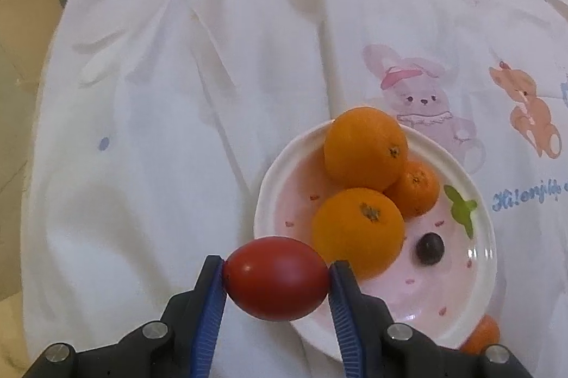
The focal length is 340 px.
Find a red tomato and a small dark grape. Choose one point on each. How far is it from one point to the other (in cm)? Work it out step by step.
Red tomato: at (277, 278), depth: about 10.2 cm
Small dark grape: at (430, 248), depth: about 23.8 cm
Gap across the image: about 12.1 cm
Depth gap = 23.8 - 10.2 = 13.6 cm
Total distance = sqrt(gap across the image^2 + depth gap^2) = sqrt(12.1^2 + 13.6^2) = 18.2 cm
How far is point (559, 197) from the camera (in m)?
0.28
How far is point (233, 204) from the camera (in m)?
0.23
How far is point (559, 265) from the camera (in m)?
0.24
